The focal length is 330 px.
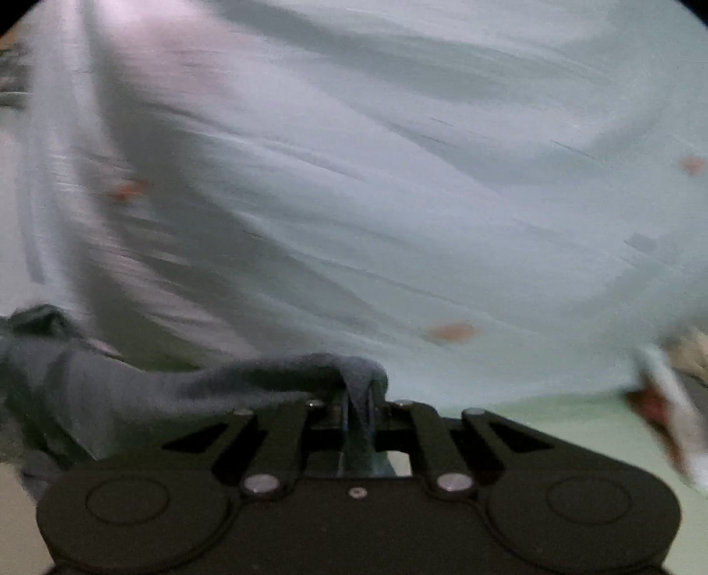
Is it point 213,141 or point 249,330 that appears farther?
point 249,330

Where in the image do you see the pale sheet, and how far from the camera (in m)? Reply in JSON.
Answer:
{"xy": [421, 199], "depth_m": 0.319}

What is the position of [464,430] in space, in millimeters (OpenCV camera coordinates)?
(29, 33, 84)

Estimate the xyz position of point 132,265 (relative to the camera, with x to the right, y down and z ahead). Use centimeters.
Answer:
(-33.4, -6.6, 39.6)

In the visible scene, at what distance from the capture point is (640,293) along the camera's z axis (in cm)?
35.6

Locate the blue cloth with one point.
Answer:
(133, 389)

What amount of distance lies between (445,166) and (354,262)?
14.6cm

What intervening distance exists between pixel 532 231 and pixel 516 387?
0.253 meters

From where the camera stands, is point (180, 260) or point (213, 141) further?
point (180, 260)

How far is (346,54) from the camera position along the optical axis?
0.867 ft

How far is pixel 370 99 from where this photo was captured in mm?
282

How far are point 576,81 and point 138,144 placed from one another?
52.4 centimetres

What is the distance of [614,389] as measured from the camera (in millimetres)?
502

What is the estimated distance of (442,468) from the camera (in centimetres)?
6.1

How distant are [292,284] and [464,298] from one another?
0.207m

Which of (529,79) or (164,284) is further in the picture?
(164,284)

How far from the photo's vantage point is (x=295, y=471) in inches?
2.37

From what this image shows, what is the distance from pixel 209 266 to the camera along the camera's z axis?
39.5 cm

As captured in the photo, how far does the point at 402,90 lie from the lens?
278 mm
